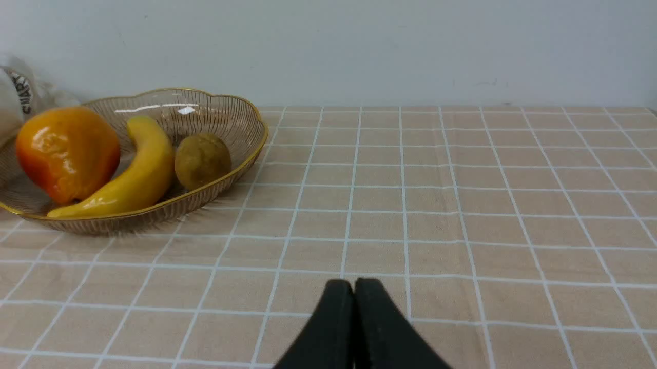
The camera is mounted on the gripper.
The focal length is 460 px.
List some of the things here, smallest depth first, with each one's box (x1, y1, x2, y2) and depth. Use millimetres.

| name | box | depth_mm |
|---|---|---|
| orange-red fruit | [16, 106, 120, 204] | 385 |
| yellow banana | [47, 116, 175, 218] | 403 |
| brown round fruit | [175, 134, 232, 191] | 406 |
| white plastic bag | [0, 53, 80, 147] | 488 |
| brown oval basket | [0, 88, 268, 235] | 516 |

